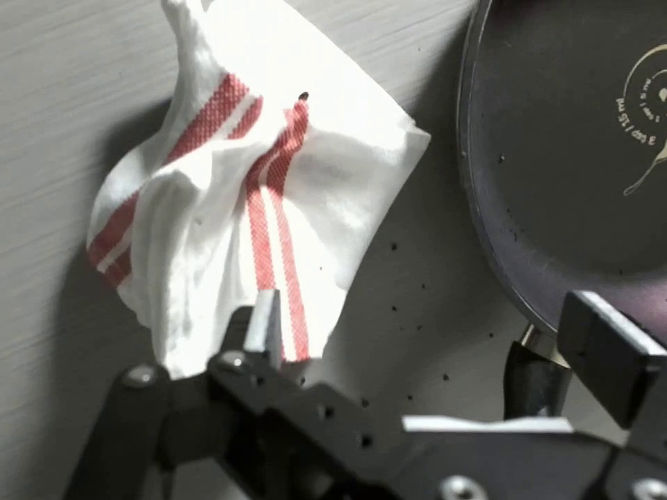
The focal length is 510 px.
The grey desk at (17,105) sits 9.8 in from the camera.
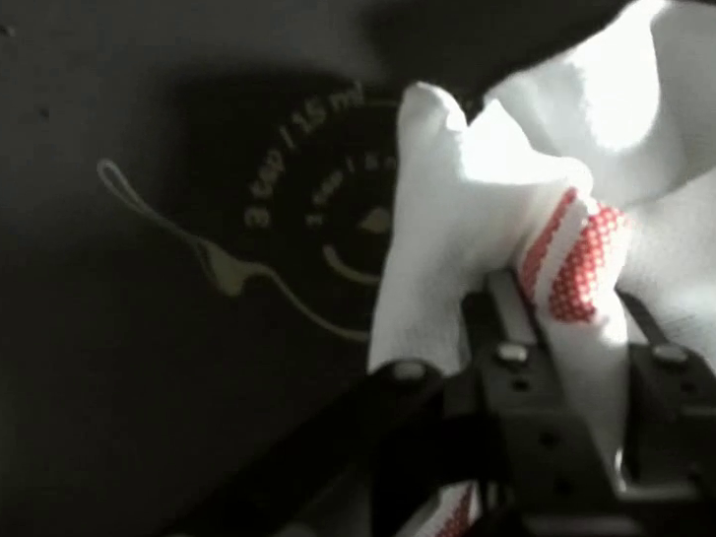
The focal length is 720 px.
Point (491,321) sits 5.7 in from the camera.
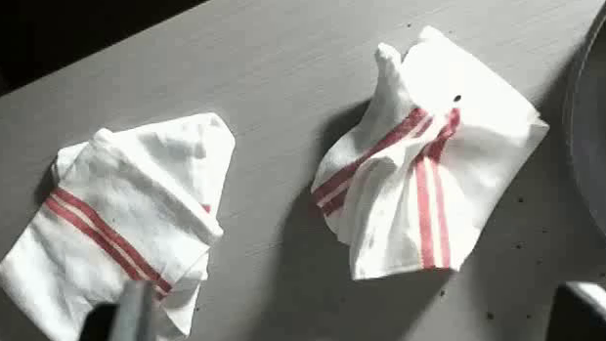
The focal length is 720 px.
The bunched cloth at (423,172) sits 22.5 in from the camera.
